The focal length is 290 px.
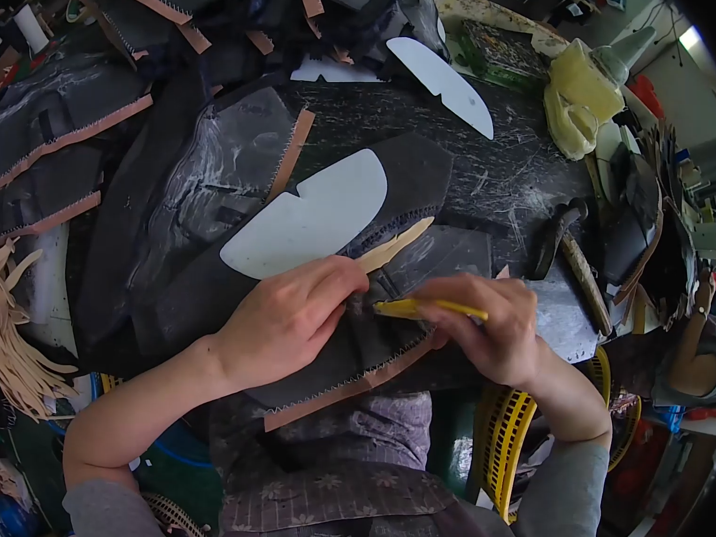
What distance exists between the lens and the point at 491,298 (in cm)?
15.6

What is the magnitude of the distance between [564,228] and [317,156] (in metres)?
0.309

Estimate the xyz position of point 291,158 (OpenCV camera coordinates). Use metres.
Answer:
(-0.064, -0.110, 0.267)

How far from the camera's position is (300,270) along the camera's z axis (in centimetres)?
19.8

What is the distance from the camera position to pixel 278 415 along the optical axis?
23.3 centimetres

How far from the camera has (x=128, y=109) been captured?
0.224 meters

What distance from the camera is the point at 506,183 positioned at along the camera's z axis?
308 millimetres

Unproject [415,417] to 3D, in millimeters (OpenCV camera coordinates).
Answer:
(97, 234, 411)

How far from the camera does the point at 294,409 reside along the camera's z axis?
0.786 ft

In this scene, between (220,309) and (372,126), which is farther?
(372,126)

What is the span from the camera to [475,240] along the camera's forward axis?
27.9 centimetres

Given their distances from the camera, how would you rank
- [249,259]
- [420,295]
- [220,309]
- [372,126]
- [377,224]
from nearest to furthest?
1. [420,295]
2. [220,309]
3. [249,259]
4. [377,224]
5. [372,126]

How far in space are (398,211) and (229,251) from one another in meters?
0.154

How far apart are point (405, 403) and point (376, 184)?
313mm

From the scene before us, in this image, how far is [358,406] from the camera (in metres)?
0.377

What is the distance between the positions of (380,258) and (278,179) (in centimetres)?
12.3

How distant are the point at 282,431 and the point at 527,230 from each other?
41.0 cm

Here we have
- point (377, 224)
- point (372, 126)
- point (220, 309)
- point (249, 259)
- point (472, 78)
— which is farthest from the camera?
point (472, 78)

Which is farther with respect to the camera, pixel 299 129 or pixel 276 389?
pixel 299 129

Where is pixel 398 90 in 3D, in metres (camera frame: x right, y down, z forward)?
(0.053, -0.211, 0.296)

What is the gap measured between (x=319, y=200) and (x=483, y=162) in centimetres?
20.4

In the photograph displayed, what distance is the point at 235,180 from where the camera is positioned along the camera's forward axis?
9.92 inches

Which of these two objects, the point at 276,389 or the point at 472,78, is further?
the point at 472,78
